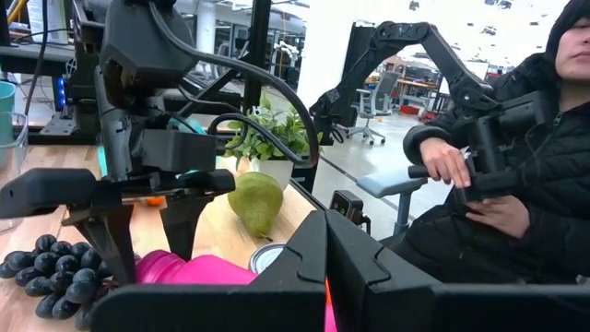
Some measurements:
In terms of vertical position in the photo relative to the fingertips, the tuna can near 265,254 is further down.
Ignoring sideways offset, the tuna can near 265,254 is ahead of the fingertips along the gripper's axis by 17.5cm.
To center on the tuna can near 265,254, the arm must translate left.
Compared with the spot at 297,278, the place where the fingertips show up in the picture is higher.
